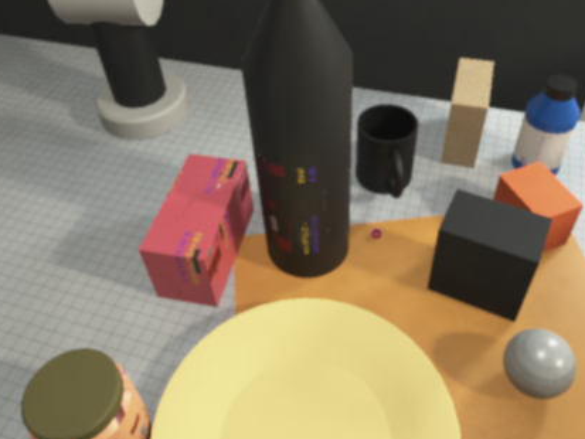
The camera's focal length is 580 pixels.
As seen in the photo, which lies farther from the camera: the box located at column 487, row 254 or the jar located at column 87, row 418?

box

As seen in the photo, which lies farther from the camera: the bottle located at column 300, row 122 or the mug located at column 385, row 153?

mug

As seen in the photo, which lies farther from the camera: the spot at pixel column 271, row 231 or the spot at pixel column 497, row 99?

spot at pixel column 497, row 99

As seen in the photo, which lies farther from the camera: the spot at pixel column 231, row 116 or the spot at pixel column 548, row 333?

spot at pixel column 231, row 116

